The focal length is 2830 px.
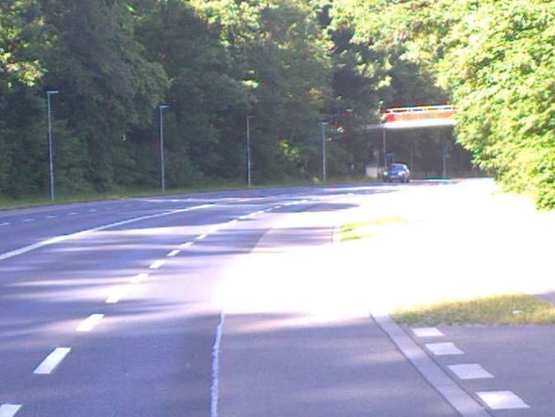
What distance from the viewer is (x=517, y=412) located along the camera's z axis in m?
18.3

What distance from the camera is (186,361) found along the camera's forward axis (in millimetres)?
22448

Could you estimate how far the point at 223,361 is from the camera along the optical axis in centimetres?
2238

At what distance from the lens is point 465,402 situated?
19.0 m

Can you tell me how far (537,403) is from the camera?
1883 centimetres

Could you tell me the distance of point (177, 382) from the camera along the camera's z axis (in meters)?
20.0

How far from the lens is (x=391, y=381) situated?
20645 millimetres

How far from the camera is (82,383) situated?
65.3 ft
